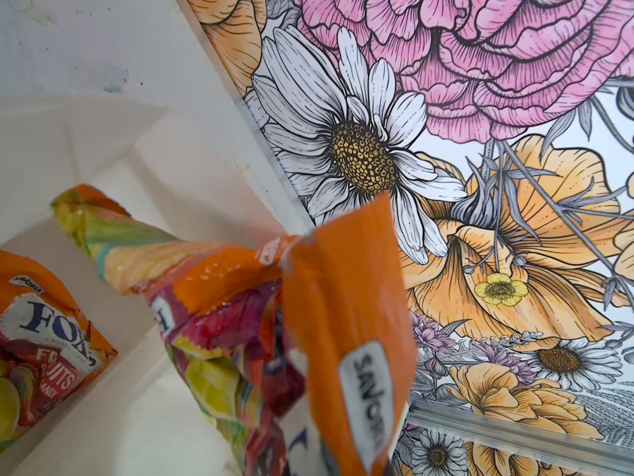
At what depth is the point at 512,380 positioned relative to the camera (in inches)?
19.30

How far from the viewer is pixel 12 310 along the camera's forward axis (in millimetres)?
210

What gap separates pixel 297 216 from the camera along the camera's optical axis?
0.493m

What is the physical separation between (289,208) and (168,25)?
0.245m

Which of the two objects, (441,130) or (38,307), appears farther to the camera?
(441,130)

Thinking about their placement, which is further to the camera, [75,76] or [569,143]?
[75,76]

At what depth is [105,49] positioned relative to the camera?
0.340m

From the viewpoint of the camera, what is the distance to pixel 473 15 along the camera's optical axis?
27.9 cm

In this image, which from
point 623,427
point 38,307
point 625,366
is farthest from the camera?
point 623,427

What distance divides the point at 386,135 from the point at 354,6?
123mm

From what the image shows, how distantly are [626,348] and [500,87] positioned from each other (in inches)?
13.75

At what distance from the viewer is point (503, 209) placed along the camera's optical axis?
349 mm

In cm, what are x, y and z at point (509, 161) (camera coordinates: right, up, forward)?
(20.5, 7.5, 32.0)

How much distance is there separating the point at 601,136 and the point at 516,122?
7.1 cm

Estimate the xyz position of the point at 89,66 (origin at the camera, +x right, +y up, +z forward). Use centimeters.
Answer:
(-21.7, 15.2, 32.8)

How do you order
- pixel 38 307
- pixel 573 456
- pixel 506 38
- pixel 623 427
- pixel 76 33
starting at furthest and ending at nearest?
pixel 573 456 > pixel 623 427 > pixel 76 33 > pixel 506 38 > pixel 38 307

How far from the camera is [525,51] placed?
10.69 inches

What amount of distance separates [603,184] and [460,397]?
18.84 inches

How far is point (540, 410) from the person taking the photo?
49.2 cm

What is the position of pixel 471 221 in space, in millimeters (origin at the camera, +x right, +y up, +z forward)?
(195, 18, 377)

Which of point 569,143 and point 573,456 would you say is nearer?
point 569,143

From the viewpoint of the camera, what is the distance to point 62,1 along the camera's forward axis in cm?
32.3

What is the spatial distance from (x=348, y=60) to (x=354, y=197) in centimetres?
16.4
